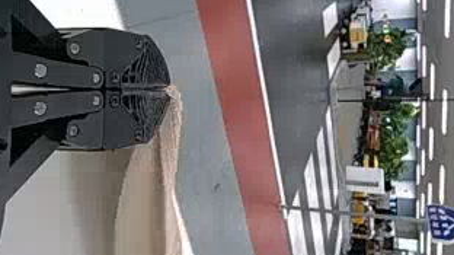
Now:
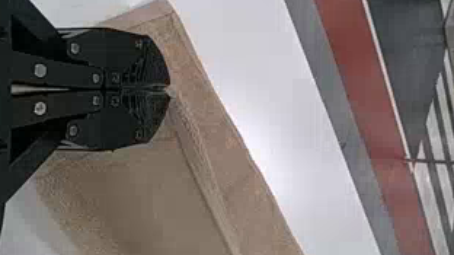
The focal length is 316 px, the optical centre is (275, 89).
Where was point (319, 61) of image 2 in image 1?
[202, 100]
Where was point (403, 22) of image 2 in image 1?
[292, 76]
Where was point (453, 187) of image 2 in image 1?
[324, 236]
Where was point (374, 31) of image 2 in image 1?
[263, 80]
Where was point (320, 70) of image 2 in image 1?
[202, 109]
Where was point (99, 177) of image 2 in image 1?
out of view
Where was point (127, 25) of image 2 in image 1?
out of view
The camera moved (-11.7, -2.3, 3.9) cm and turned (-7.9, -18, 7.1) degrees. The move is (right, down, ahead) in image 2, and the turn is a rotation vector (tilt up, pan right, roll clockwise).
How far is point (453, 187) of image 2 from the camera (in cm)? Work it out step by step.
In image 1: (324, 236)
Lens distortion: small
With the camera's turn undone = (324, 236) rotated by (7.9, 18, -7.1) degrees = (446, 185)
Disparity in x = 446 − 453 = -7 px, too small to triangulate
Estimated depth ≈ 533.7 cm
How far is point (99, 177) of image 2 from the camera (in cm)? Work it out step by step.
In image 1: out of view, so can't triangulate
Estimated depth ≈ 22.6 cm
